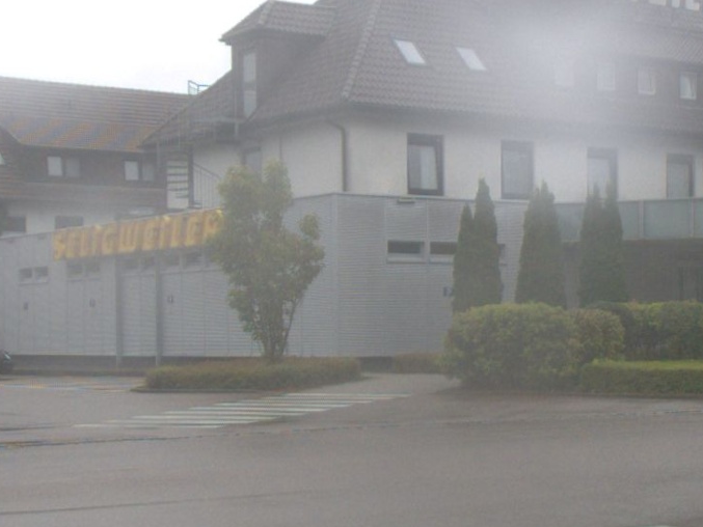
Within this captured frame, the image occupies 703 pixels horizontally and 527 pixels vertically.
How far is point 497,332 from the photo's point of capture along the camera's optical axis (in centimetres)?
2919

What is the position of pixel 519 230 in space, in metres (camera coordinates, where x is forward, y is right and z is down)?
(40.83, 4.12, -0.77)

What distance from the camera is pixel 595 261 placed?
38.6 metres

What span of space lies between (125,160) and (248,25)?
89.0ft

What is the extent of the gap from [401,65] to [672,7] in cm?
1361

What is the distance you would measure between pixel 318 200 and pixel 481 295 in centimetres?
475

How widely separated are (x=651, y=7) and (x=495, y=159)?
12.0 m

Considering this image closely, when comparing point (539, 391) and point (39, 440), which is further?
point (539, 391)

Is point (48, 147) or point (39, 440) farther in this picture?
point (48, 147)

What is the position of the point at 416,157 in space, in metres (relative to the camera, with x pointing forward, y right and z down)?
(47.61, 1.85, -2.87)

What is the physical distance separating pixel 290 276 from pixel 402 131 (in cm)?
1303

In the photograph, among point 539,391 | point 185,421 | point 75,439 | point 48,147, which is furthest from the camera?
point 48,147

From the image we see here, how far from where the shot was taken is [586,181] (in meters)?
48.6

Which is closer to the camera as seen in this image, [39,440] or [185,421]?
[39,440]

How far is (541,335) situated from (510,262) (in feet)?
38.5

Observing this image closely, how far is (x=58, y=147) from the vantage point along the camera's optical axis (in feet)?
242

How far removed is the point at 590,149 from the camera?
160ft

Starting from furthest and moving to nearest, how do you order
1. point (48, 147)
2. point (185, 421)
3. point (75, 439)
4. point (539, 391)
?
point (48, 147) → point (539, 391) → point (185, 421) → point (75, 439)

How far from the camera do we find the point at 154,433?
22.5m

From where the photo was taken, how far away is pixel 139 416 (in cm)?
2575

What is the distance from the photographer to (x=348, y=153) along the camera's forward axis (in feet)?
145

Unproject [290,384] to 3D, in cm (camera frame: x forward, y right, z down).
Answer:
(3139, -113, 215)

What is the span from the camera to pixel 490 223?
36437mm
